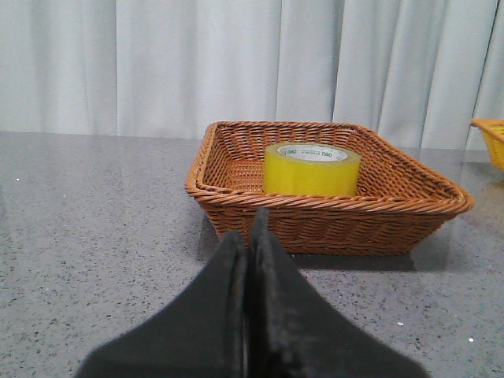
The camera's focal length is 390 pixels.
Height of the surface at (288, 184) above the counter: 39 mm
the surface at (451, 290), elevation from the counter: 0 mm
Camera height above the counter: 175 mm
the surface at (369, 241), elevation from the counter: 21 mm
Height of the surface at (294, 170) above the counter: 56 mm
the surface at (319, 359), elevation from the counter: 133 mm
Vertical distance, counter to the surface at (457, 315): 0 mm
